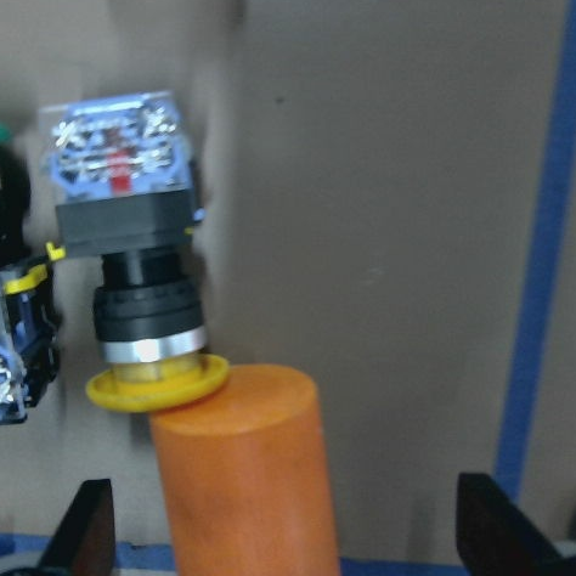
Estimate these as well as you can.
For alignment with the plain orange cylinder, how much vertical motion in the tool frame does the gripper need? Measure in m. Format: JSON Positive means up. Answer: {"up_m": 0.016}
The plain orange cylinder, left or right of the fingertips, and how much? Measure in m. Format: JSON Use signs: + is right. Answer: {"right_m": -0.011}
